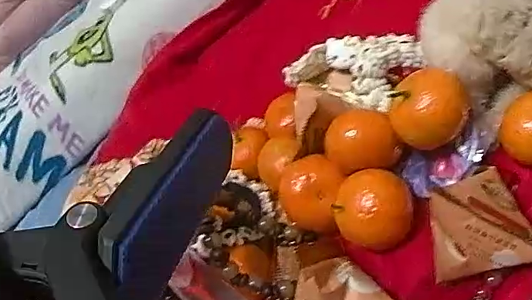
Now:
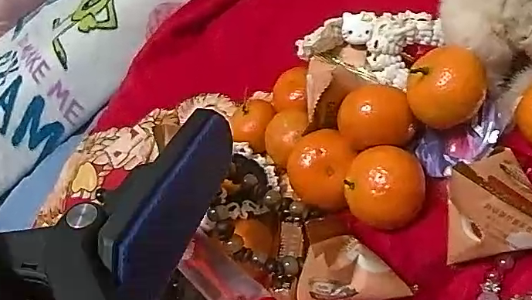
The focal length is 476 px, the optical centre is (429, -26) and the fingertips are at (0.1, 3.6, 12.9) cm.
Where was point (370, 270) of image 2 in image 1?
[361, 291]
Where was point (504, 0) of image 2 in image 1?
[481, 21]
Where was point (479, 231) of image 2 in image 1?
[463, 251]
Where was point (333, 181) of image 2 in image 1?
[323, 205]
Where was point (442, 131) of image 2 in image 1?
[427, 152]
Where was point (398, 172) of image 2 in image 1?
[385, 194]
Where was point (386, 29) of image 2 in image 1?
[369, 53]
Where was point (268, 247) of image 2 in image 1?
[265, 270]
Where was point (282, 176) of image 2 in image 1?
[276, 201]
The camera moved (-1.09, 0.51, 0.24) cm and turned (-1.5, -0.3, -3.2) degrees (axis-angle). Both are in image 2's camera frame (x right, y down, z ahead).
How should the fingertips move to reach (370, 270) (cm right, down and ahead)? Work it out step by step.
Same point in image 1: (361, 291)
Lens distortion: too large to triangulate
Depth by eye ≈ 16.7 cm
Right of the camera ≈ -2.4 cm
Down from the camera ≈ 12.1 cm
From the fingertips = (right, down, depth) - fingertips = (-2.4, 12.1, 16.7) - (0.1, 3.6, 12.9) = (-2.5, 8.5, 3.8) cm
Between the fingers? no
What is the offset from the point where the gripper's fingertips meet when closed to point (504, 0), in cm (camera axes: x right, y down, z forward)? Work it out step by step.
Same point in image 1: (481, 21)
Lens distortion: small
Corrected for the turn = (481, 21) rotated by (1.5, 0.3, 3.2) degrees = (481, 11)
Disparity in x = 481 - 504 = -23 px
Pixels from centre = 481 - 429 = 52 px
Depth = (focal length · move right - pixels from centre · move ahead) / disparity = (476 · (-1.09) - 52 · 0.24) / (-23) = (-518.84 - 12.48) / (-23) = -531.32 / (-23) = 23.1 cm
Right of the camera = (x - centre x) · depth / focal length = (504 - 429) · 23.1 / 476 = 3.6 cm
Down from the camera = (y - centre y) · depth / focal length = (0 - (-26)) · 23.1 / 476 = 1.3 cm
From the fingertips = (right, down, depth) - fingertips = (3.6, 1.3, 23.1) - (0.1, 3.6, 12.9) = (3.5, -2.3, 10.2) cm
Between the fingers? no
